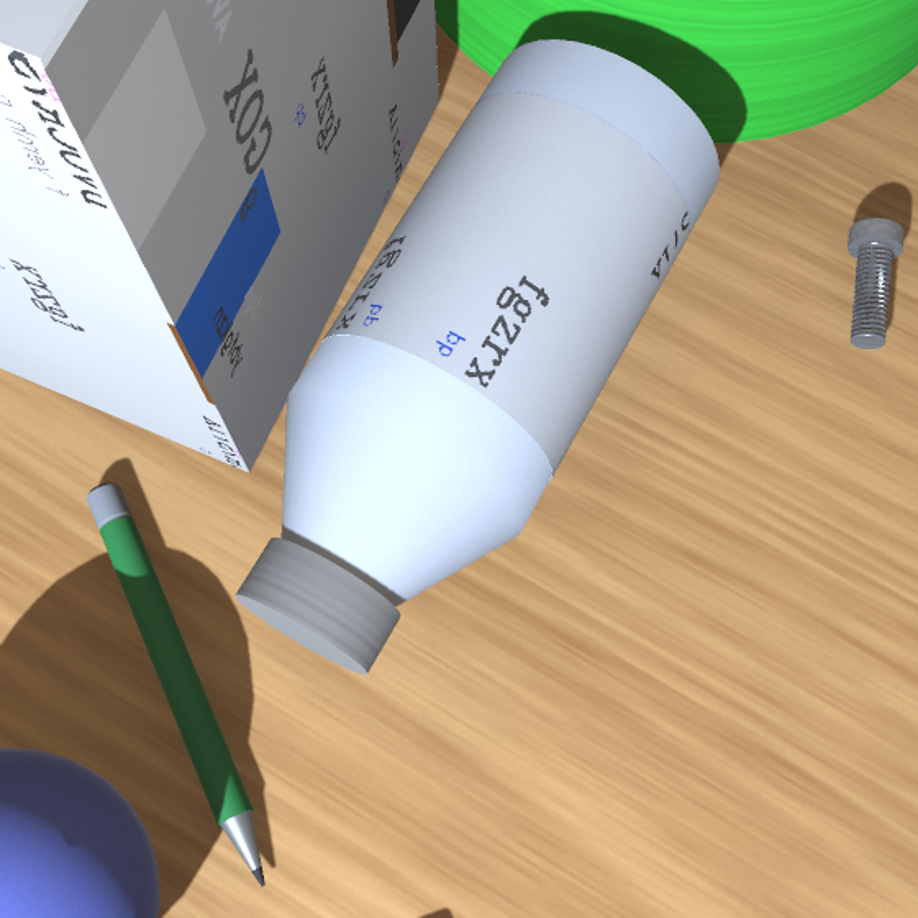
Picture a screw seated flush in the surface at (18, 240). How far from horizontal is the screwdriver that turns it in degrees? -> 0
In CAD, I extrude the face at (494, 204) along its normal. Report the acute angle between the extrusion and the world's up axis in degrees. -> 13
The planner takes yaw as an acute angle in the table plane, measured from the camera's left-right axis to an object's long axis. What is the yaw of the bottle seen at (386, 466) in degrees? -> 61
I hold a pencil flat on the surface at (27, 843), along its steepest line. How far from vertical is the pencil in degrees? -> 54
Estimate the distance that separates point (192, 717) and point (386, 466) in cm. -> 7.2
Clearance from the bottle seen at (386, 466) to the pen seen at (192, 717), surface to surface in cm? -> 2.1
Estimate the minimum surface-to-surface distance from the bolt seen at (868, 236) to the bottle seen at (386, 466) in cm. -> 3.7
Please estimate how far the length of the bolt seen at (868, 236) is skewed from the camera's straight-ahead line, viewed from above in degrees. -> 12
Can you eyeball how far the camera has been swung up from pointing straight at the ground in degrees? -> 19
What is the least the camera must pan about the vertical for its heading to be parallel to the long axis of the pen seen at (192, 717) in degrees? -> 24
